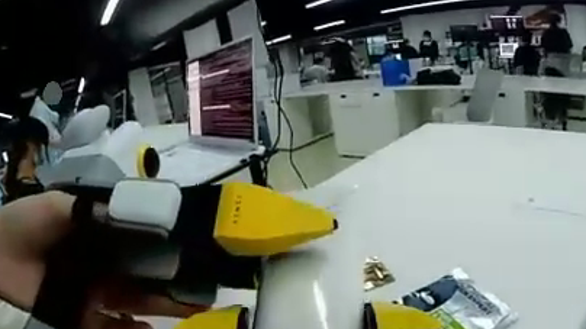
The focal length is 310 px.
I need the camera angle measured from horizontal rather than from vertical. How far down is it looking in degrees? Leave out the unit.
17
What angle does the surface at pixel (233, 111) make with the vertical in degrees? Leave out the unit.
12
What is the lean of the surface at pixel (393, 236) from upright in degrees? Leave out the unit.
90
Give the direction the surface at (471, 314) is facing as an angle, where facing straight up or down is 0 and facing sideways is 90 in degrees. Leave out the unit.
1
